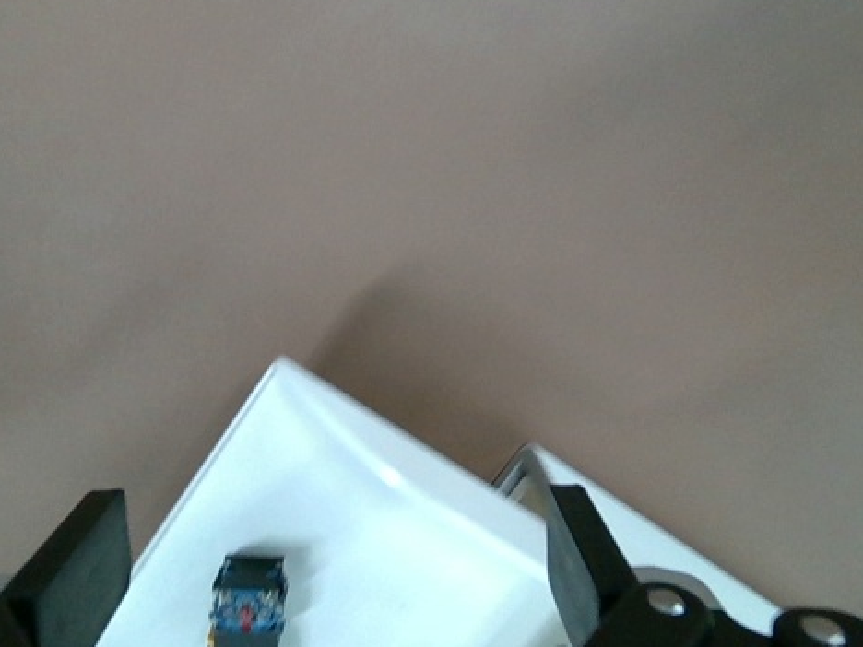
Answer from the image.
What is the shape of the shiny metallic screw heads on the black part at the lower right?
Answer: Round
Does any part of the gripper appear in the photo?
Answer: Yes, it does.
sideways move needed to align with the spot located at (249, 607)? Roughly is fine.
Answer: Should be 55mm to the left.
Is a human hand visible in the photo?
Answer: No, it is not.
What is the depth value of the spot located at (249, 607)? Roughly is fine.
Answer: About 358mm from the camera.
